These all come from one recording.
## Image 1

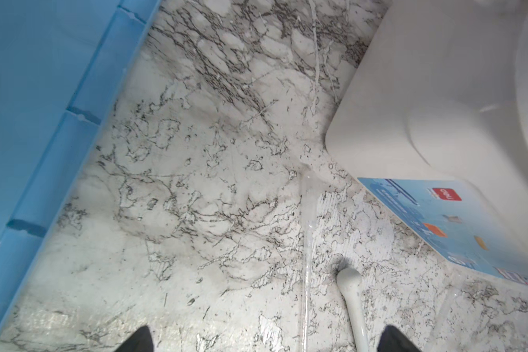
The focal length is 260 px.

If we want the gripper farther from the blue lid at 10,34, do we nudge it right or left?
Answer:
Right.
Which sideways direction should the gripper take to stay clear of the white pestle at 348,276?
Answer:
Left.
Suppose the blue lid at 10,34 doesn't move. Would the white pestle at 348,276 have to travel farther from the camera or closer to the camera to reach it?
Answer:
Closer.
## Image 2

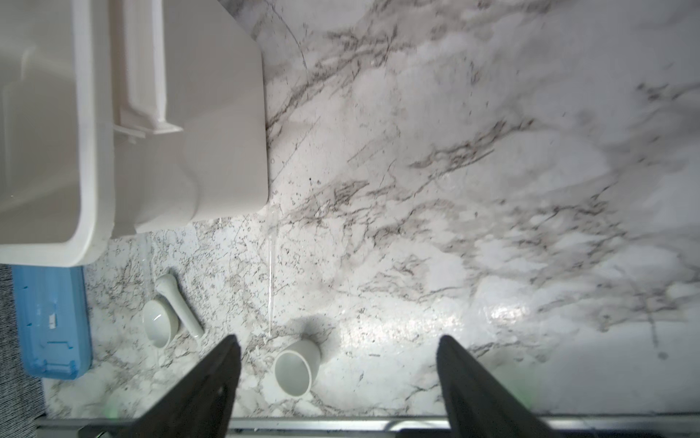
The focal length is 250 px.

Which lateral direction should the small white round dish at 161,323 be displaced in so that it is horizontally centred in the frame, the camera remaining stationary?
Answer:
Right.
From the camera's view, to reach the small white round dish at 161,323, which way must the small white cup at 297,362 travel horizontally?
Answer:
Left.
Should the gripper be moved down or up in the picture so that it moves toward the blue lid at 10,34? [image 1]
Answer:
Up.
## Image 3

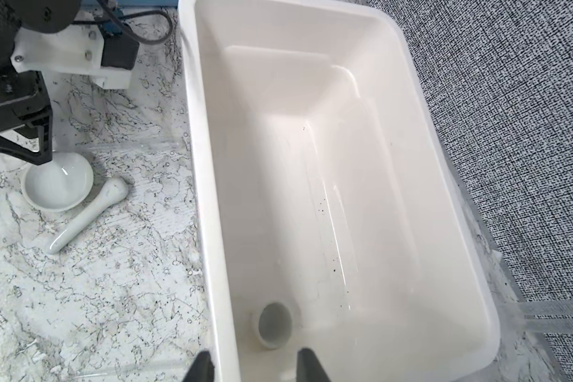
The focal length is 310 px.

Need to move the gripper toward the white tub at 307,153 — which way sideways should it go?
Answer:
Right.
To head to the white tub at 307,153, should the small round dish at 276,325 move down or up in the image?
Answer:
Up.
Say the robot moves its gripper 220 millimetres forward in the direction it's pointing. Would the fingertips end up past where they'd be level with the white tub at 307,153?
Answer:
Nope.
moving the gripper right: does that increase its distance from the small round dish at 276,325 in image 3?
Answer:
Nope.
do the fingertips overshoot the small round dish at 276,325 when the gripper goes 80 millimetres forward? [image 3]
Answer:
Nope.
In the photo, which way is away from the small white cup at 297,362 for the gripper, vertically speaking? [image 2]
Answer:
Up.
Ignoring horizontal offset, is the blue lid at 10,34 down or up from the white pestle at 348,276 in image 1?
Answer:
Up.
